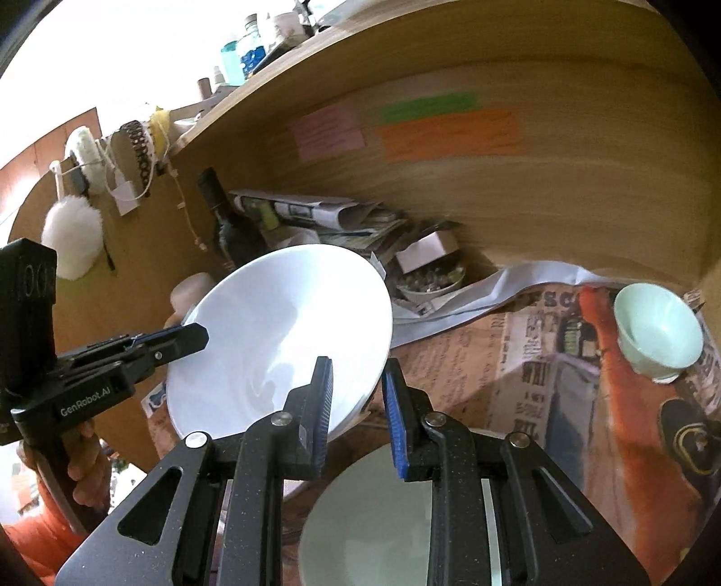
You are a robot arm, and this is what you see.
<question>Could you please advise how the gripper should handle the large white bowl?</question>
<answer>Please grip it gently but securely by the rim and keep it steady, as it may be breakable.</answer>
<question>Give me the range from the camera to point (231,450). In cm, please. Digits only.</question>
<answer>6.7</answer>
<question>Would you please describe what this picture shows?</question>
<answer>A black gripper is at a white bowl above a newspaper-covered surface with pale green dishes, while another hand-held gripper is at the left and a curved wooden wall with coloured paper notes stands behind.</answer>
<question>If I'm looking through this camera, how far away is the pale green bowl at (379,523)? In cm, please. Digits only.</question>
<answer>16.1</answer>
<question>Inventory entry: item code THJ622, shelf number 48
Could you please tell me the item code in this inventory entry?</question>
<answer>The item code is THJ622.</answer>
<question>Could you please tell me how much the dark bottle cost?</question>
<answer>Sorry, I can't tell from the photo.</answer>
